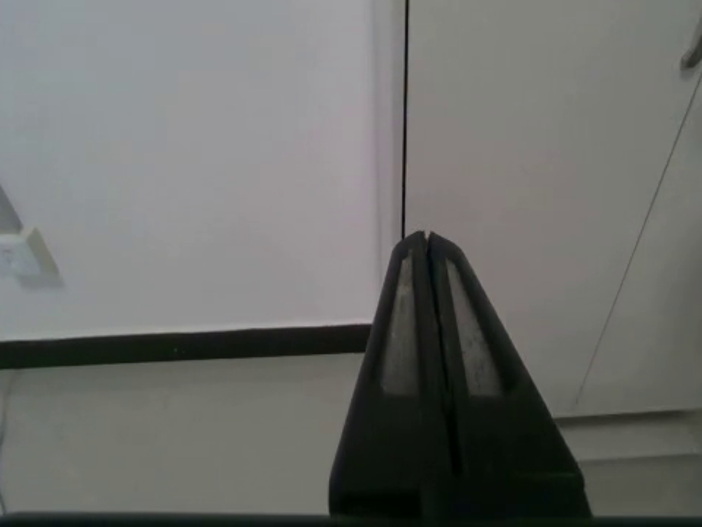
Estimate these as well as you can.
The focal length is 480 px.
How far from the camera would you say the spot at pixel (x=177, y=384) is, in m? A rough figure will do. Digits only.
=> 0.65
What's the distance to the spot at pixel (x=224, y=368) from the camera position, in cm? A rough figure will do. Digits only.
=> 66
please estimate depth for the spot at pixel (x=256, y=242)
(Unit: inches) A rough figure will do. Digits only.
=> 23
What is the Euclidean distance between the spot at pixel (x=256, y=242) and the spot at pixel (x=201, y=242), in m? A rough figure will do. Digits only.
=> 0.06
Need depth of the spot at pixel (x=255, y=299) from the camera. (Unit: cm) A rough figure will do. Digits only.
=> 62
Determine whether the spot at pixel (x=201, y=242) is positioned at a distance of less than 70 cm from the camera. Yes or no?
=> Yes
